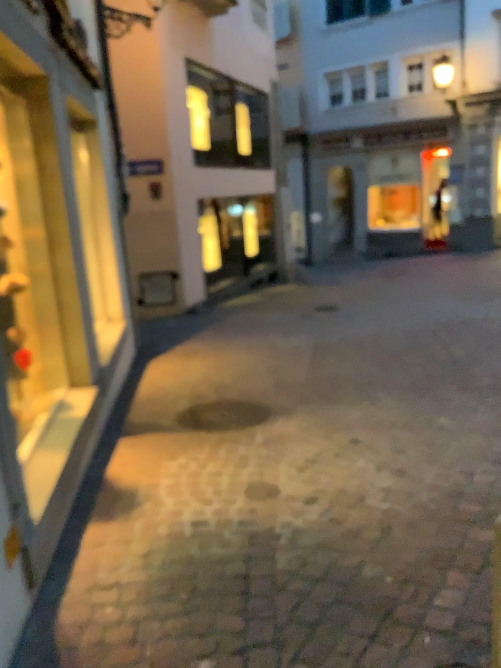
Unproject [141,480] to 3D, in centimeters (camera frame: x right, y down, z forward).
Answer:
(-60, 85, 309)

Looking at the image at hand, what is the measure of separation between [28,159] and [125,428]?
1.88m

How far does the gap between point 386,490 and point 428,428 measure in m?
0.87

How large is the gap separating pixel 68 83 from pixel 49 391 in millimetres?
2045

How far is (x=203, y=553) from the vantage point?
236cm

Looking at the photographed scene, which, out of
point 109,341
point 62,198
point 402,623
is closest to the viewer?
point 402,623

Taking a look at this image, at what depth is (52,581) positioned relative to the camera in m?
2.19

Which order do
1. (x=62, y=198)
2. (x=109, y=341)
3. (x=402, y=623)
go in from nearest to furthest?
(x=402, y=623) < (x=62, y=198) < (x=109, y=341)

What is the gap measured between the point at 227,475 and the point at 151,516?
1.88 feet

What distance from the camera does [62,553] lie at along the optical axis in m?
2.35

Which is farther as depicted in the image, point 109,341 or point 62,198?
point 109,341

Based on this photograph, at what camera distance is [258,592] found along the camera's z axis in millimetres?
2082

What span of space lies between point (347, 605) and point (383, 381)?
2.81 metres

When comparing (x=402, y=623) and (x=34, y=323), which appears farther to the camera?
(x=34, y=323)

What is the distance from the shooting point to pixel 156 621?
1.96 m

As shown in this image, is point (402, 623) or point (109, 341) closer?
point (402, 623)

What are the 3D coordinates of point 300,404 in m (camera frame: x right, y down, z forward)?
(0.39, 0.59, 4.29)

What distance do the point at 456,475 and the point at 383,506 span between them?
1.45 feet

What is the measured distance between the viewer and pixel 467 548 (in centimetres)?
213

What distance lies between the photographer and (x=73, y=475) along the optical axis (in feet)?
8.18

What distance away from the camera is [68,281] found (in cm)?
357

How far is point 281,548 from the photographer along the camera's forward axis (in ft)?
7.70

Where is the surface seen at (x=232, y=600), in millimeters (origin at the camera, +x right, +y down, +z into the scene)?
(-63, 998, 2051)
